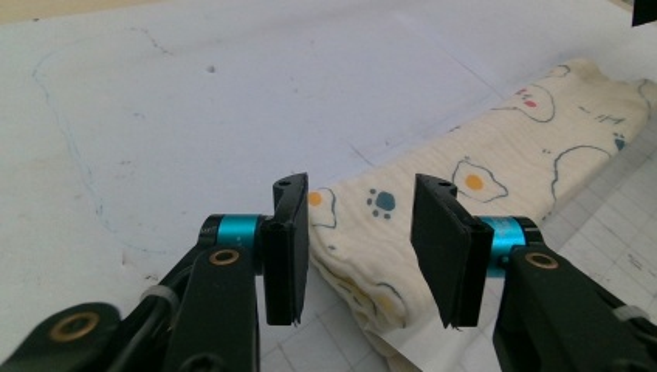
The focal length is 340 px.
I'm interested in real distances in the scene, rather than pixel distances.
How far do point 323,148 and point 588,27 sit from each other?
38.0 centimetres

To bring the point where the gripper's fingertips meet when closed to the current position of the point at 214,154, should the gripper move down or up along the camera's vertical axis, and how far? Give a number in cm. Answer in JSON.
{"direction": "up", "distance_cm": 2.5}

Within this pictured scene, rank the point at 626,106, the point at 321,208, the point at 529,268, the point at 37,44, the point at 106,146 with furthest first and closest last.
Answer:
the point at 626,106
the point at 37,44
the point at 106,146
the point at 321,208
the point at 529,268

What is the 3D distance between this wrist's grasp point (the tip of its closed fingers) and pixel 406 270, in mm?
34

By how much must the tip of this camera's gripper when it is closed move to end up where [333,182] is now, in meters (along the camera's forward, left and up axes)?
(0.075, 0.007, 0.010)

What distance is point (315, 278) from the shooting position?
6.08 inches

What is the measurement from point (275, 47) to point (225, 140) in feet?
0.331

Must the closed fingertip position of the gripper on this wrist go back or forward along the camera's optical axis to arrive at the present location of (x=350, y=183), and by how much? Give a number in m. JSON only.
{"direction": "forward", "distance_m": 0.054}

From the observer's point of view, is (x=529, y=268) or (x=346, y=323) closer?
(x=529, y=268)

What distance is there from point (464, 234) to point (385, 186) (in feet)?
0.320

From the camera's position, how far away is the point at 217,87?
0.217 meters

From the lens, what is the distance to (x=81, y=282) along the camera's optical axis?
0.449 feet

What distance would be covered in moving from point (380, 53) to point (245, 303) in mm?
256

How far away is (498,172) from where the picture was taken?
18.6 cm

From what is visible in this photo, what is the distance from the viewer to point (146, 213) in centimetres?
15.9

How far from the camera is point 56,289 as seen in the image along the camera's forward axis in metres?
0.134

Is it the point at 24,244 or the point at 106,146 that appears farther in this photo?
the point at 106,146

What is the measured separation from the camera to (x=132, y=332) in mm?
58

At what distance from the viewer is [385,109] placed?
0.233 m

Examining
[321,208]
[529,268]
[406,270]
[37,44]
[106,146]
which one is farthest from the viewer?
[37,44]

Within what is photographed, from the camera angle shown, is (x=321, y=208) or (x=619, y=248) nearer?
(x=321, y=208)

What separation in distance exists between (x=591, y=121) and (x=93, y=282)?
308mm

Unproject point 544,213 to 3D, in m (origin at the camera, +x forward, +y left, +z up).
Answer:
(0.174, -0.112, -0.014)

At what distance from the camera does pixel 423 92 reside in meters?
0.252

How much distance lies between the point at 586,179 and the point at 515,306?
0.569ft

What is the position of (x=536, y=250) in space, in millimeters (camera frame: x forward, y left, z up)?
(71, -44, -14)

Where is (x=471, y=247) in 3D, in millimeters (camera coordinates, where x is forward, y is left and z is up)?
(71, -30, -13)
